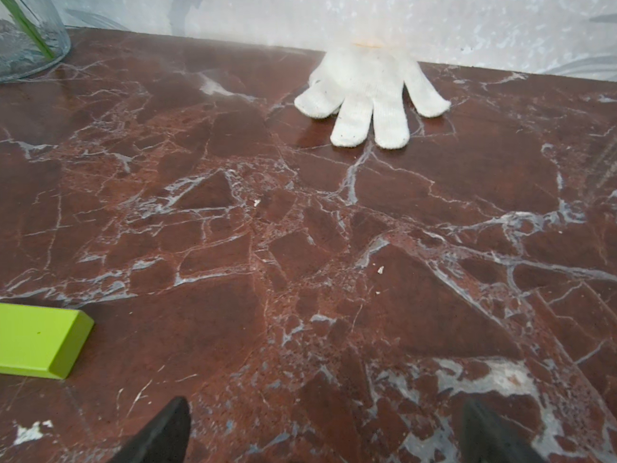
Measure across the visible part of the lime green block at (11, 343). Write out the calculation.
True size: about 3.4 cm
Endpoints: (9, 373), (15, 305)
Size in pixels = sqrt((15 - 9)^2 + (373 - 305)^2) = 68 px
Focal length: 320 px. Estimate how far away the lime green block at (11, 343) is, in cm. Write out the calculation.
Distance from the camera = focal length * true size / size in pixels = 320 * 3.4 / 68 = 16.0 cm
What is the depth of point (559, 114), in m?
0.319
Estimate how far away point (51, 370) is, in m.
0.158
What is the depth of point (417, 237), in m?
0.225
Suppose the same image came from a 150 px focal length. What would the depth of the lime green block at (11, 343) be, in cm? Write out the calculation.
Distance from the camera = focal length * true size / size in pixels = 150 * 3.4 / 68 = 7.5 cm
